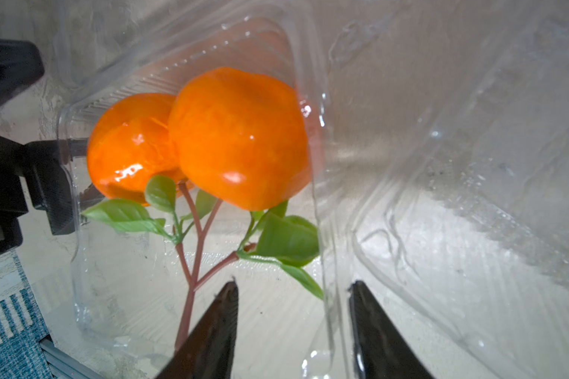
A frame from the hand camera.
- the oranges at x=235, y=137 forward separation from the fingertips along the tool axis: 26 millimetres.
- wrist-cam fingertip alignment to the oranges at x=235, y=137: Left 23 millimetres, up 51 millimetres.
